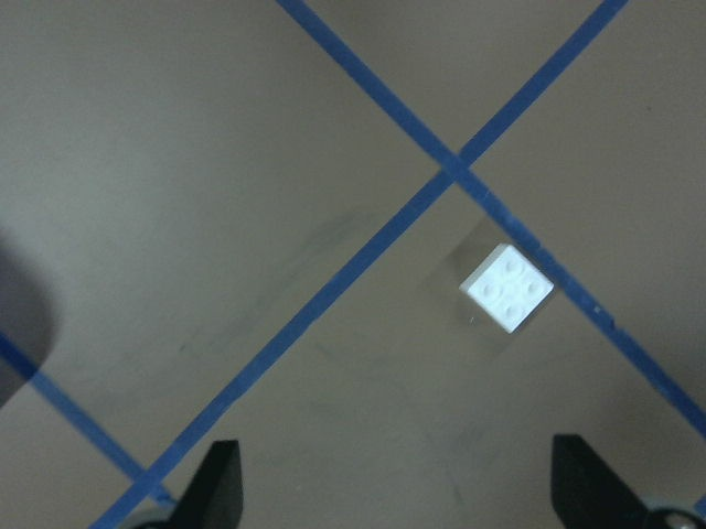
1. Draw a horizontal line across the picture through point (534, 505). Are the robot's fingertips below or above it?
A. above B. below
A
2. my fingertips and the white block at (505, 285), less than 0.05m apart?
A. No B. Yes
A
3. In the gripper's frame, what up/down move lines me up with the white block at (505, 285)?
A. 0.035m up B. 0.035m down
A
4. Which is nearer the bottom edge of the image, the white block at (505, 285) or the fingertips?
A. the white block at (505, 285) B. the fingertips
B
